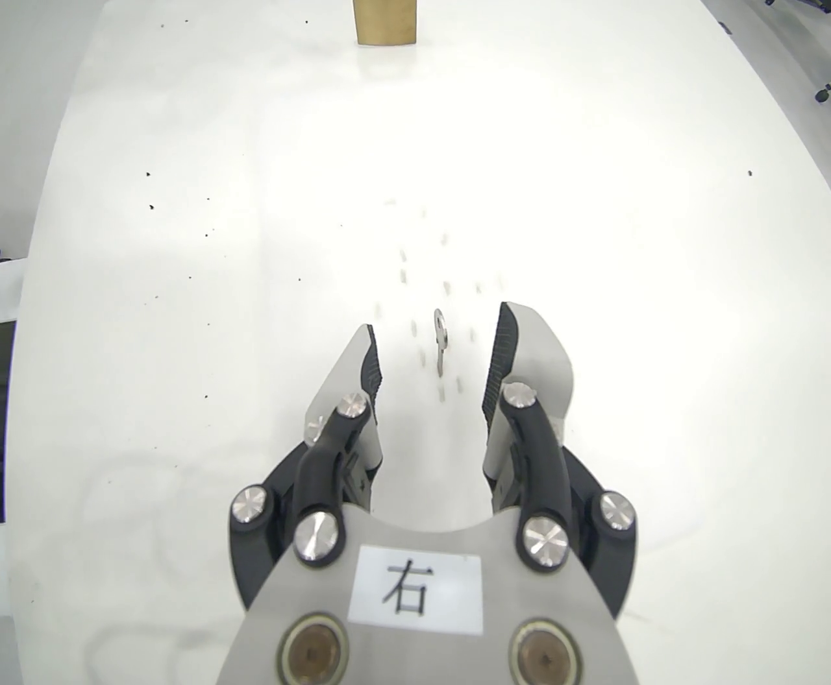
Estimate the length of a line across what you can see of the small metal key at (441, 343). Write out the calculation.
Physical size: about 3.0 cm
Opposite edges: (439, 309), (443, 364)
Apparent size = sqrt((443 - 439)^2 + (364 - 309)^2) = 55 px
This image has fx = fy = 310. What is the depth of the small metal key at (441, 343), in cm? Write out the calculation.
Distance = focal length * physical size / apparent size = 310 * 3.0 / 55 = 16.9 cm
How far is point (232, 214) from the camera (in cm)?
18.5
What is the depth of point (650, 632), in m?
0.133
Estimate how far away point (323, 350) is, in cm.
16.3
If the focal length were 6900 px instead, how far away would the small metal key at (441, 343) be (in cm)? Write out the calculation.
Distance = focal length * physical size / apparent size = 6900 * 3.0 / 55 = 376.4 cm
